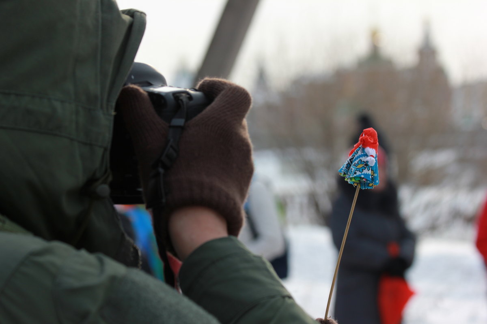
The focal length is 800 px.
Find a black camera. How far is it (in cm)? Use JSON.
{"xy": [121, 137], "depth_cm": 82.7}
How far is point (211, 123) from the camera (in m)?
0.80
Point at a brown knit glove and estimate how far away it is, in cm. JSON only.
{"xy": [199, 151], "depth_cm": 79.2}
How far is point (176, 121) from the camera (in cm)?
79.4
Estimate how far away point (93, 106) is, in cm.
72.7
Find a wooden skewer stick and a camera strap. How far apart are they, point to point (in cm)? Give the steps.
Wooden skewer stick: at (341, 250), depth ≈ 74.1 cm
Camera strap: at (167, 156), depth ≈ 78.0 cm
Offset in the image plane ≈ 18.7 cm
Depth offset = 78.0 − 74.1 = 3.9 cm
Total distance = √(offset in the image plane² + depth offset²) = √(18.7² + 3.9²) = 19.1 cm
